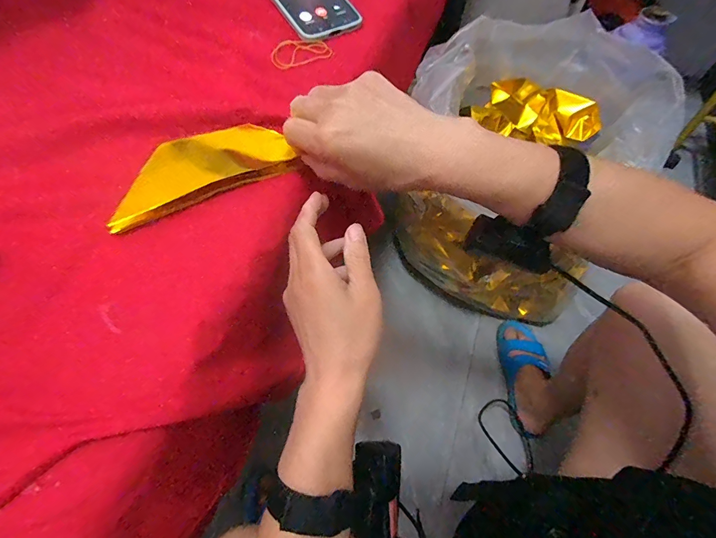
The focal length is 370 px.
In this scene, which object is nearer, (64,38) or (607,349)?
(64,38)

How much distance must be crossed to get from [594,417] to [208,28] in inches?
23.24

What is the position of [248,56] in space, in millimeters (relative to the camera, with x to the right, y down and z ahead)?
(-107, -208, 359)

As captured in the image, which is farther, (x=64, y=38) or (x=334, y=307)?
(x=64, y=38)

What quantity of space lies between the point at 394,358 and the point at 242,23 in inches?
25.59

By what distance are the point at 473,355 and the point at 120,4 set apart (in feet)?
2.666

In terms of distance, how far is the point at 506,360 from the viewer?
79.4cm

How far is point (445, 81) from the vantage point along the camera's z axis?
52.7cm

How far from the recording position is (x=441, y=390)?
30.99 inches

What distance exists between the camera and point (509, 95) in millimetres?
655

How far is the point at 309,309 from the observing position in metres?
0.258

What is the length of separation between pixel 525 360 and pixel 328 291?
657 millimetres

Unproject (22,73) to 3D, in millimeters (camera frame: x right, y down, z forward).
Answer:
(-269, -157, 295)

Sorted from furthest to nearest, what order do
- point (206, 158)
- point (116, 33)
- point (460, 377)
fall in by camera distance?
point (460, 377), point (116, 33), point (206, 158)

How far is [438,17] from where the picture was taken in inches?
27.42

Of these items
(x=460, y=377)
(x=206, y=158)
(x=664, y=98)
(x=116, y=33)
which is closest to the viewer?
(x=206, y=158)

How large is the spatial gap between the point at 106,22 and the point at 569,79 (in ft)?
2.395

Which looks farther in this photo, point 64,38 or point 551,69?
point 551,69

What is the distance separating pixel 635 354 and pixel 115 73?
588mm

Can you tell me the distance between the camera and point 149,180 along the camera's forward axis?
0.271 metres

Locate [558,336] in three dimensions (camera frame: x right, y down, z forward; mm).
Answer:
(439, 147, 803)

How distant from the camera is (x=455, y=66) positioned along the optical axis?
1.723 ft

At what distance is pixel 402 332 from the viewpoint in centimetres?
82.8
